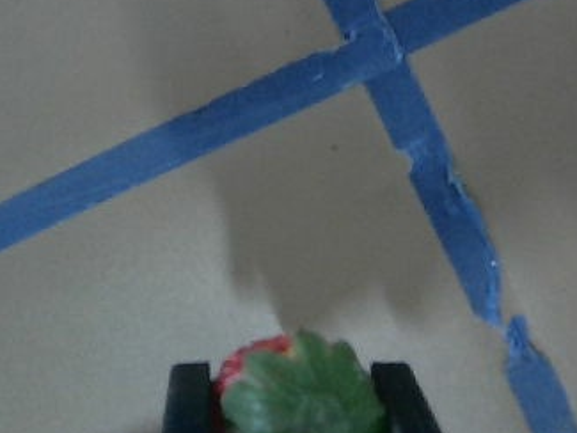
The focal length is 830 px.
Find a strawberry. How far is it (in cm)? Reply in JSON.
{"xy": [299, 416], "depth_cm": 13.3}
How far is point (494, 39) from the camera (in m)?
0.163
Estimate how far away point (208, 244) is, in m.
0.180
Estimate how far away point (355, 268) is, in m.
0.175
